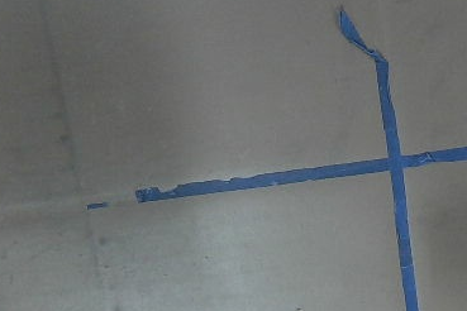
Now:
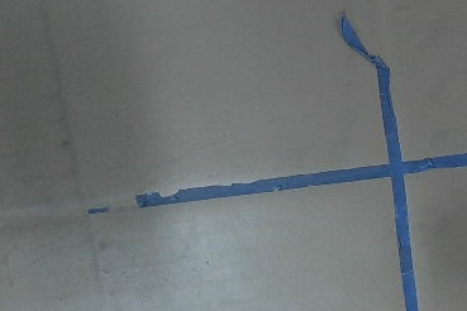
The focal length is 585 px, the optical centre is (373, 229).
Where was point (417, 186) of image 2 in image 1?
[416, 180]
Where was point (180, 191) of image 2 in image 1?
[179, 186]
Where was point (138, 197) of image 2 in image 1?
[137, 192]
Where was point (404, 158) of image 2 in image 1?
[403, 152]
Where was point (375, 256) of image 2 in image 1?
[374, 250]
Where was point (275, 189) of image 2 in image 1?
[274, 183]
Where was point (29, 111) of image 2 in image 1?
[28, 107]
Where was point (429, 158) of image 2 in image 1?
[428, 152]
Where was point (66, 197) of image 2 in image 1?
[65, 193]
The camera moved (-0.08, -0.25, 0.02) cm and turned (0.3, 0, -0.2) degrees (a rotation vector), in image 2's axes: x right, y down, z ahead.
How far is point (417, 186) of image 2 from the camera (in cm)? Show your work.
In image 1: (416, 180)
Lens distortion: small
Corrected for the turn = (416, 180) rotated by (-0.3, 0, 0.2) degrees = (416, 183)
Parallax in y = 183 - 186 = -3 px, too small to triangulate
Depth ~ 46.5 cm
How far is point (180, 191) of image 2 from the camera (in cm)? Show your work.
In image 1: (179, 186)
Lens distortion: small
Corrected for the turn = (179, 186) rotated by (-0.3, 0, 0.2) degrees = (179, 188)
Parallax in y = 188 - 191 = -3 px, too small to triangulate
Depth ~ 46.7 cm
